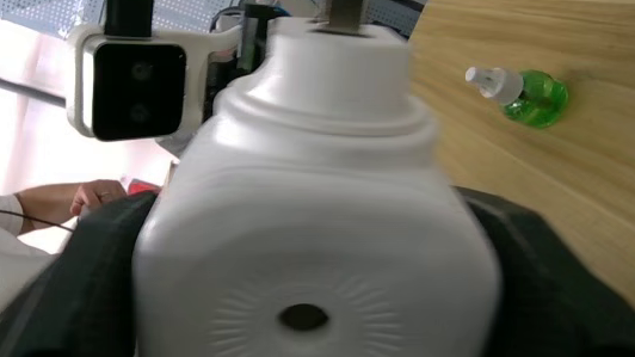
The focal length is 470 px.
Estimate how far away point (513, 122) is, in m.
0.414
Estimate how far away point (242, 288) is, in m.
0.071
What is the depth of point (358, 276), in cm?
6.9
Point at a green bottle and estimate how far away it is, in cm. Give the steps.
Location: (532, 99)
Edge pixels: (514, 121), (517, 73)
Size in pixels = √((517 - 514)² + (121 - 73)²) = 48 px
Real size ≈ 4.1 cm
Distance from the camera = focal length × real size / size in pixels = 470 × 4.1 / 48 = 40.1 cm
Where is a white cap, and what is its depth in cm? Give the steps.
Location: (500, 85)
Edge pixels: (466, 74), (520, 92)
Size in pixels = √((520 - 466)² + (92 - 74)²) = 57 px
Real size ≈ 4.4 cm
Distance from the camera = focal length × real size / size in pixels = 470 × 4.4 / 57 = 36.3 cm
